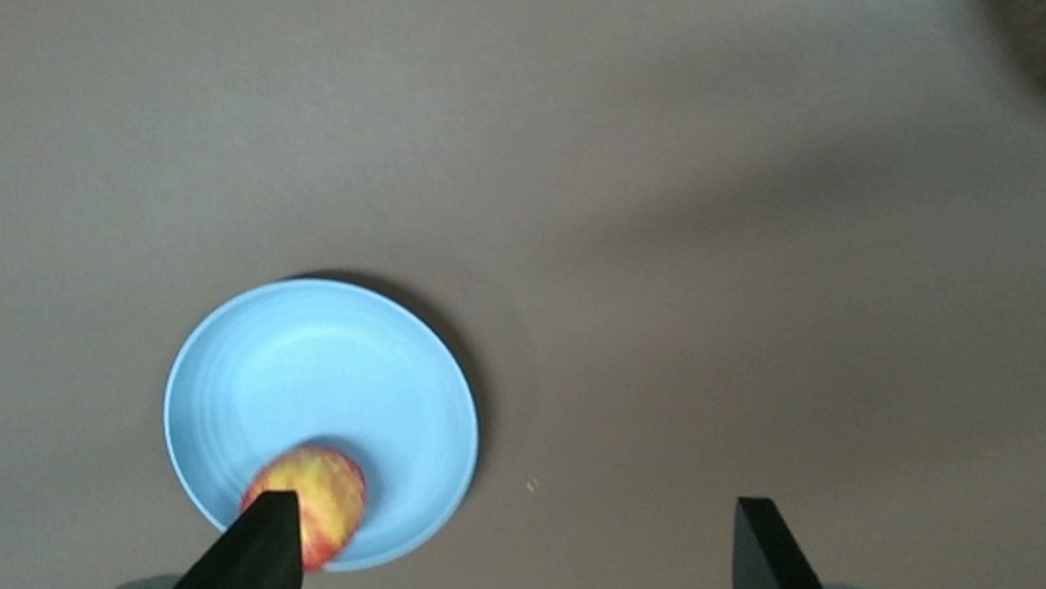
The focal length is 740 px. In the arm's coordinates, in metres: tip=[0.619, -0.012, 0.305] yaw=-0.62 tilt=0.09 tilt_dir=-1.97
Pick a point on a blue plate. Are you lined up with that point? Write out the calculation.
Blue plate: pixel (300, 361)
Spot straight below the gripper: (540, 274)
Gap right in the picture ≈ -0.158 m
Gap up in the picture ≈ -0.055 m
Picture right, in the arm's axes = (cos(yaw), sin(yaw)) = (cos(-0.62), sin(-0.62)) = (0.814, -0.581)
Picture up, in the arm's axes = (-sin(yaw), cos(yaw)) = (0.581, 0.814)
Move = gap right × picture right + gap up × picture up = -0.158 × (0.814, -0.581) + (-0.055) × (0.581, 0.814) = (-0.161, 0.047) m
Goal = tip + move = (0.619, -0.012) + (-0.161, 0.047) = (0.458, 0.035) m
Length of the move = √((-0.161)² + 0.047²) = 0.168 m
Lined up (within 0.02 m)? 0.168 ≥ 0.02, so no
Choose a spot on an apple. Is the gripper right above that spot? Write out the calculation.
Apple: pixel (325, 479)
Spot straight below the gripper: (540, 274)
Gap right in the picture ≈ -0.134 m
Gap up in the picture ≈ -0.118 m
Picture right, in the arm's axes = (cos(yaw), sin(yaw)) = (cos(-0.62), sin(-0.62)) = (0.814, -0.581)
Picture up, in the arm's axes = (-sin(yaw), cos(yaw)) = (0.581, 0.814)
Move = gap right × picture right + gap up × picture up = -0.134 × (0.814, -0.581) + (-0.118) × (0.581, 0.814) = (-0.178, -0.018) m
Goal = tip + move = (0.619, -0.012) + (-0.178, -0.018) = (0.441, -0.030) m
Length of the move = √((-0.178)² + (-0.018)²) = 0.179 m
Lined up (within 0.02 m)? 0.179 ≥ 0.02, so no
